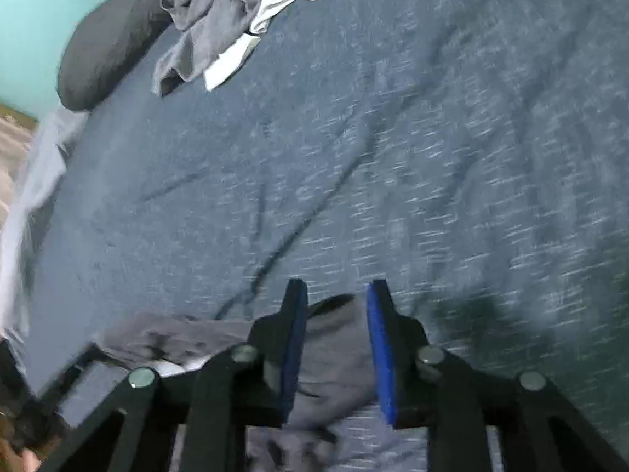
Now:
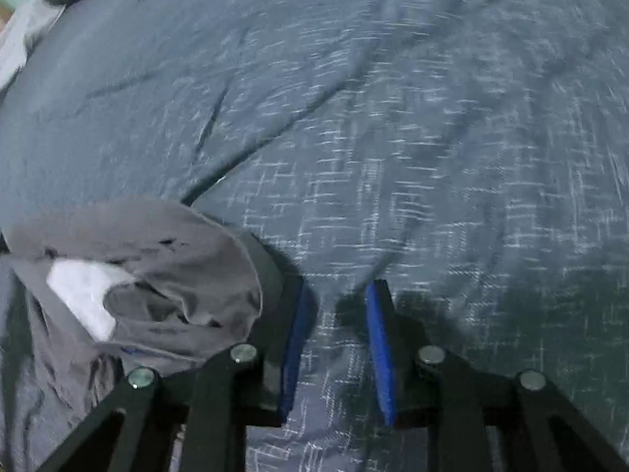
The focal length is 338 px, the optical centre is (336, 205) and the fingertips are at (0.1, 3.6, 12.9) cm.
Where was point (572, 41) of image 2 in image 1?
[543, 57]
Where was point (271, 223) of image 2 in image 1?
[328, 288]
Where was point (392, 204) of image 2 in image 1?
[418, 254]
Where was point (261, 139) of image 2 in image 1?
[304, 220]
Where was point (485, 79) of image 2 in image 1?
[472, 124]
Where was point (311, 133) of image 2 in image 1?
[343, 208]
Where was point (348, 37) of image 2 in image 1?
[353, 113]
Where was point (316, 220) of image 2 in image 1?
[361, 279]
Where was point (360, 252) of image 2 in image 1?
[399, 298]
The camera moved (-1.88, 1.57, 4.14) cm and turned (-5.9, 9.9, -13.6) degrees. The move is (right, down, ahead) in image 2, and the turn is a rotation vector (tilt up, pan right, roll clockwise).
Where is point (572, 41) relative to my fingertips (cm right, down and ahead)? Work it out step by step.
In image 1: (543, 57)
Lens distortion: too large to triangulate
Depth ~ 15.9 cm
Right of the camera ~ 15.2 cm
Down from the camera ~ -10.5 cm
Offset = (right, down, depth) - fingertips = (15.2, -10.5, 15.9) - (0.1, 3.6, 12.9) = (15.1, -14.1, 3.0) cm
Between the fingers? no
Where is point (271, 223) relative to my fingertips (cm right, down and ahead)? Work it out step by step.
In image 1: (328, 288)
Lens distortion: too large to triangulate
Depth ~ 17.8 cm
Right of the camera = (x - centre x) * depth / focal length = (271 - 336) * 17.8 / 338 = -3.4 cm
Down from the camera = (y - centre y) * depth / focal length = (223 - 205) * 17.8 / 338 = 0.9 cm
Offset = (right, down, depth) - fingertips = (-3.4, 0.9, 17.8) - (0.1, 3.6, 12.9) = (-3.5, -2.7, 4.9) cm
Between the fingers? no
